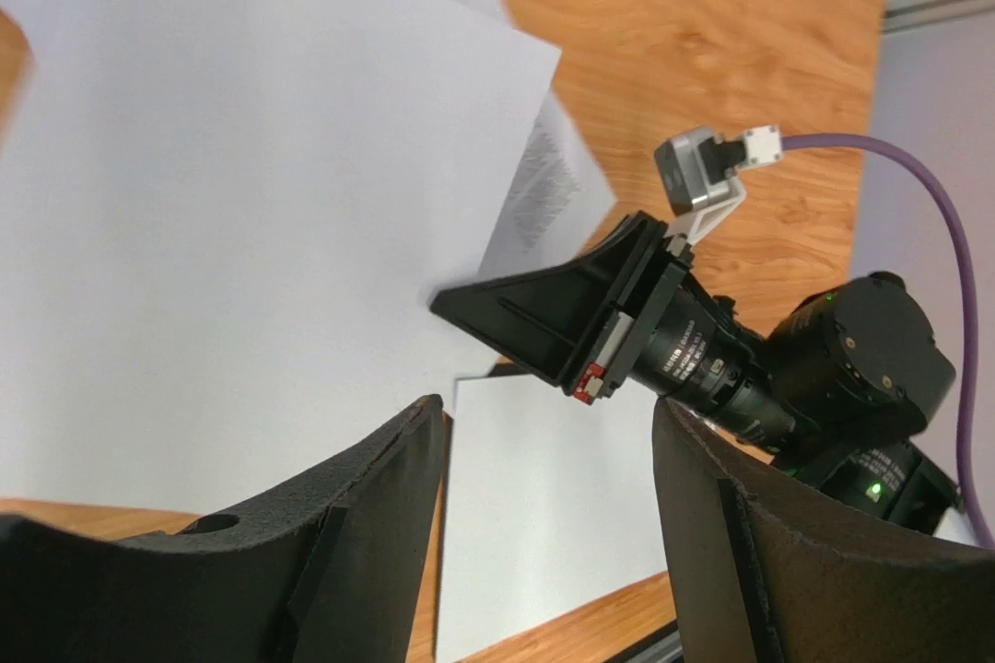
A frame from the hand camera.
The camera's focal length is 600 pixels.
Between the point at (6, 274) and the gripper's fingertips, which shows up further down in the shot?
The gripper's fingertips
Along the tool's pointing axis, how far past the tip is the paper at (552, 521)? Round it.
Around 11 cm
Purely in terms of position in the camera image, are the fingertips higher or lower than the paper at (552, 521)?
Higher
